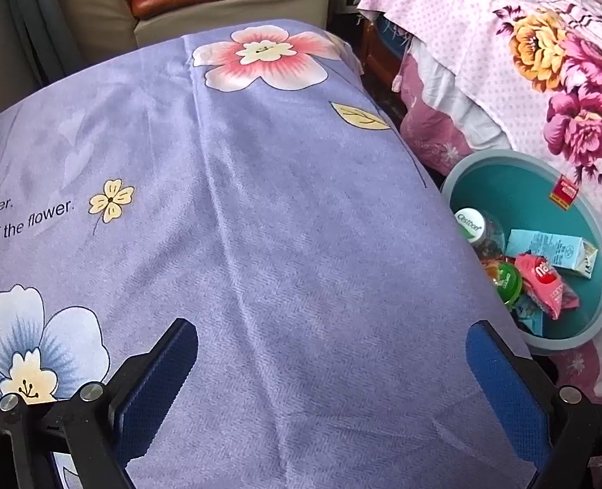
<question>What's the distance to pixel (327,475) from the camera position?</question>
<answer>About 14.2 cm</answer>
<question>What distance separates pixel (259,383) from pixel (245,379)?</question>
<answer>About 0.8 cm</answer>
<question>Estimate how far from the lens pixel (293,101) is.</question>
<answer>About 26.5 cm</answer>
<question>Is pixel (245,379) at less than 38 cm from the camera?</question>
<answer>Yes</answer>
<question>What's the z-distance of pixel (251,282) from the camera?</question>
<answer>About 19.6 cm</answer>
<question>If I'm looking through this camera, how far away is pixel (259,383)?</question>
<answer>About 16.8 cm</answer>
